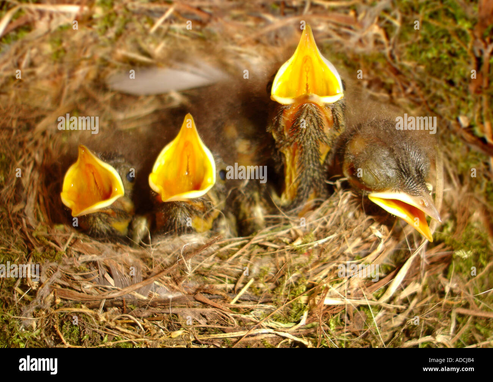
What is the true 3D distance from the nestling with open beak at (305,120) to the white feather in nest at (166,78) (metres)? It's about 0.057 metres.
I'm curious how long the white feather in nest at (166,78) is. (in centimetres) I'd say 3.6 centimetres.
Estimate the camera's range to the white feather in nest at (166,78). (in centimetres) The white feather in nest at (166,78) sits about 15.2 centimetres away.
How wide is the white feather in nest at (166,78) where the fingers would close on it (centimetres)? About 0.7 centimetres.
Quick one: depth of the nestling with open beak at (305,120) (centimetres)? Depth: 11.2 centimetres.
